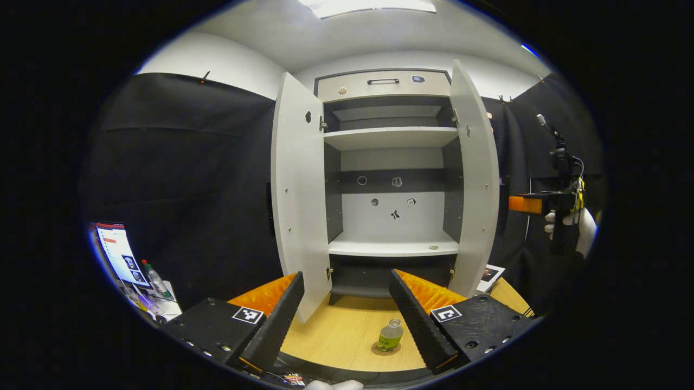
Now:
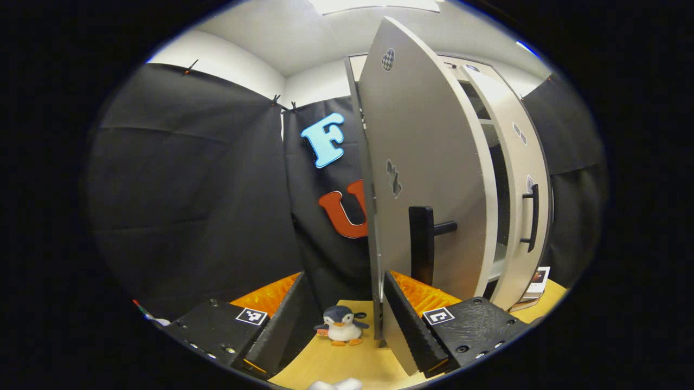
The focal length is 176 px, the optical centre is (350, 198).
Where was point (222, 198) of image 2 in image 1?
[233, 178]
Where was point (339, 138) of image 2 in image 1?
hidden
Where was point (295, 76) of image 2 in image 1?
[299, 72]
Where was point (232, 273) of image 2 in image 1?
[235, 234]
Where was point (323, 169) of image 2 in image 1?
hidden
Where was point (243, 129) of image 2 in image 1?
[250, 126]
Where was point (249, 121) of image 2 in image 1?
[255, 119]
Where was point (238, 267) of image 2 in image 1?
[240, 229]
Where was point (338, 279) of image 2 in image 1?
hidden
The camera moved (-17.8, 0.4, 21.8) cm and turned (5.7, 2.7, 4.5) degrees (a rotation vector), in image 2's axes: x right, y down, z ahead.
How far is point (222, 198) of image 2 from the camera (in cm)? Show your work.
In image 1: (233, 178)
Lens distortion: too large to triangulate
Depth ≈ 56.2 cm
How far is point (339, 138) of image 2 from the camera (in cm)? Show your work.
In image 1: hidden, so can't triangulate
Depth ≈ 91.2 cm
